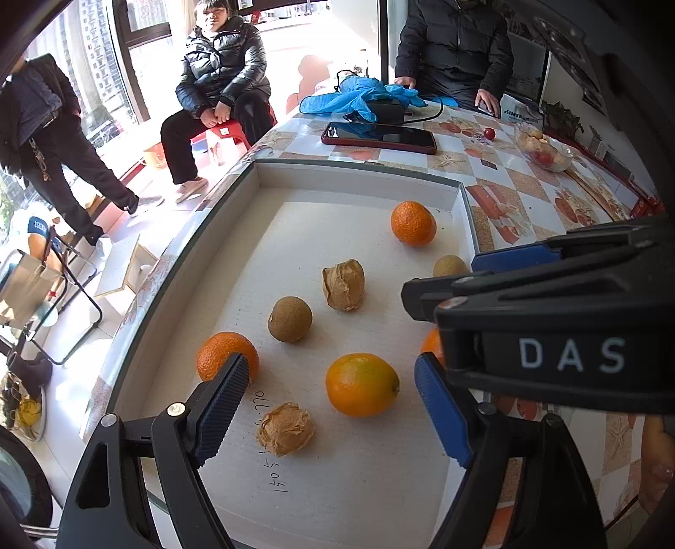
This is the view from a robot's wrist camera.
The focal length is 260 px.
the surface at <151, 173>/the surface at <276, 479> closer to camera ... the surface at <276, 479>
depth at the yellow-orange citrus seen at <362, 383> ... 11.2 centimetres
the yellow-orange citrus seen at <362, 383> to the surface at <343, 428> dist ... 4.0 centimetres
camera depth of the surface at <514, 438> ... 5.5 centimetres
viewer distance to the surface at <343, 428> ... 13.0 centimetres
